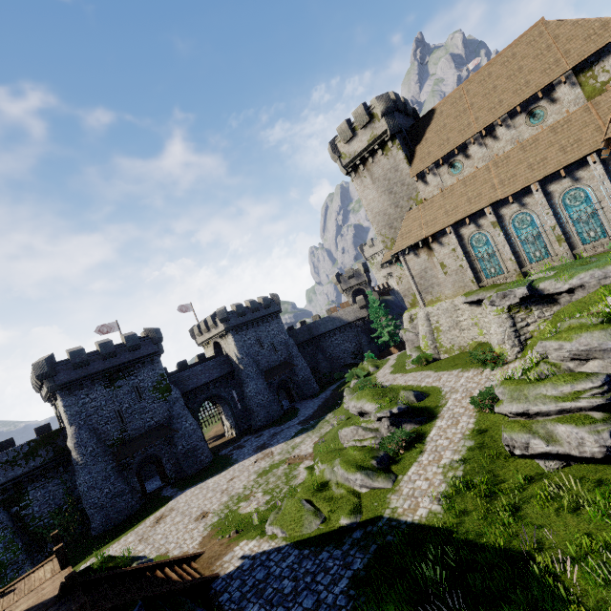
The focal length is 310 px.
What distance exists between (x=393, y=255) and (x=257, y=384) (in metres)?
26.0

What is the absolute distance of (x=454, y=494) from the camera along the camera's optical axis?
1126cm

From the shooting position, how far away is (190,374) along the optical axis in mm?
40875

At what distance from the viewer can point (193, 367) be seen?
4509cm

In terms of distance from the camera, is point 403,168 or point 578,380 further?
point 403,168

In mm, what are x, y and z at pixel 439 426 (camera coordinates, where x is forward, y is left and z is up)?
(15891, -6977, -6282)

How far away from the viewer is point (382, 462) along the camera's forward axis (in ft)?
48.2

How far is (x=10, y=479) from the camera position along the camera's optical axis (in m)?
27.5

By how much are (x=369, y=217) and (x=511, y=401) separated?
2530 centimetres

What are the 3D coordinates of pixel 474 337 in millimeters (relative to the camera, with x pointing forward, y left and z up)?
(24609, -13651, -2576)

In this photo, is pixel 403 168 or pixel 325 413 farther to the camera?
pixel 325 413

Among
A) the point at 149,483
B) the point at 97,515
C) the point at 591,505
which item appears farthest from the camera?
the point at 149,483

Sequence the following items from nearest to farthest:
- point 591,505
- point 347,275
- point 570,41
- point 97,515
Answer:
point 591,505 < point 570,41 < point 97,515 < point 347,275

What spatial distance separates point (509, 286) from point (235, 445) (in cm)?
3428

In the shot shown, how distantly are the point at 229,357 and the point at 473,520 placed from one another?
39139 millimetres

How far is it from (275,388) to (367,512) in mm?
33998

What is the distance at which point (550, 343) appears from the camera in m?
11.8

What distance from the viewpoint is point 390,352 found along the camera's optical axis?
46.2 meters

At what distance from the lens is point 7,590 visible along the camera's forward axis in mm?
14375

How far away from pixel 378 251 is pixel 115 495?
63.8 meters

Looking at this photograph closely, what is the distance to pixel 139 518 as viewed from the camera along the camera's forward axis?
1079 inches

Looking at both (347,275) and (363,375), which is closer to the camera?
(363,375)

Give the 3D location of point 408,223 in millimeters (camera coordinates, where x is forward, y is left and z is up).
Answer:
(28266, -9495, 7552)
